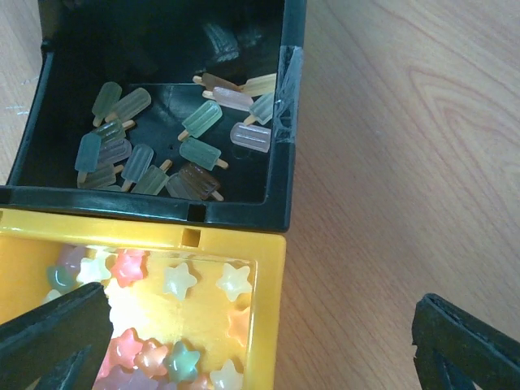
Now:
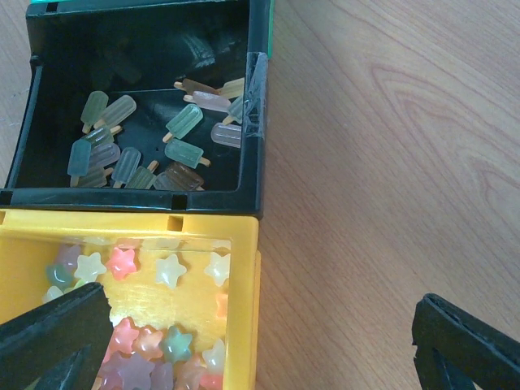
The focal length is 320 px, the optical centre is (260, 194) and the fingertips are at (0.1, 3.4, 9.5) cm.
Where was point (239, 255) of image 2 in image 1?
[264, 278]
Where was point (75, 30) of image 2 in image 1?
[90, 15]
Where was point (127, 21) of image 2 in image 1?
[146, 6]
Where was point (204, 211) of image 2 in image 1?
[224, 225]
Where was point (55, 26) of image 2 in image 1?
[69, 9]
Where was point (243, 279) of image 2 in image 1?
[267, 303]
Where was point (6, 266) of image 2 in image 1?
[4, 267]
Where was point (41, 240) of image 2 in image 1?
[42, 240]
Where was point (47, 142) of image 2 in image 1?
[55, 135]
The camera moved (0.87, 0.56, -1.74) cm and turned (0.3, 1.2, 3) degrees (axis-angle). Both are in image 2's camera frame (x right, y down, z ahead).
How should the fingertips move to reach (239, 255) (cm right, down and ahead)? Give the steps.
Same point in image 1: (264, 278)
Lens distortion: small
Corrected for the turn = (264, 278) rotated by (-0.3, -1.2, -3) degrees = (262, 280)
Shift in y = 280 − 255 = 25 px
Pixels from centre = 280 − 194 = 86 px
Depth = (focal length × move down − pixels from centre × move ahead) ÷ shift = (320 × 0.56 − 86 × (-1.74)) ÷ 25 = (179.2 − (-149.64)) ÷ 25 = 328.84 ÷ 25 = 13.2 cm
Right of the camera = (x − centre x) × depth ÷ focal length = (239 − 260) × 13.2 ÷ 320 = -0.9 cm
Down from the camera = (y − centre y) × depth ÷ focal length = (255 − 194) × 13.2 ÷ 320 = 2.5 cm
Offset = (right, down, depth) − fingertips = (-0.9, 2.5, 13.2) − (0.1, 3.4, 9.5) = (-1.0, -0.9, 3.7) cm
Between the fingers? no
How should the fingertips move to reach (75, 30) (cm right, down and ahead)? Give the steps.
Same point in image 1: (90, 15)
Lens distortion: small
Corrected for the turn = (90, 15) rotated by (-0.3, -1.2, -3) degrees = (73, 24)
Shift in y = 24 − 30 = -6 px, too small to triangulate
Estimated depth ≈ 18.9 cm
Right of the camera ≈ -11.1 cm
Down from the camera ≈ -9.8 cm
Offset = (right, down, depth) − fingertips = (-11.1, -9.8, 18.9) − (0.1, 3.4, 9.5) = (-11.2, -13.2, 9.4) cm
Between the fingers? no
